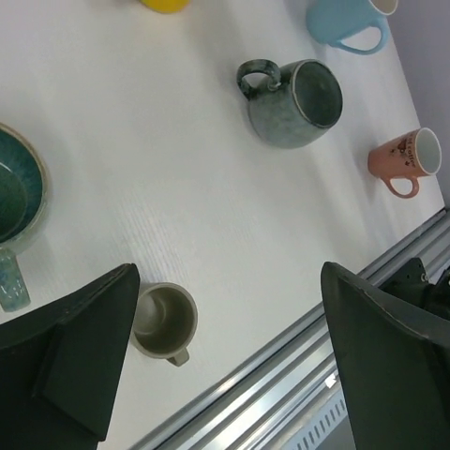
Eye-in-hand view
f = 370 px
The lateral move that lines the hand up with the grey-blue mug at [294, 103] is 7.0 centimetres right.
Along the gripper's pointing direction, the grey-blue mug at [294, 103] lies ahead of the fingertips by 27.2 centimetres.
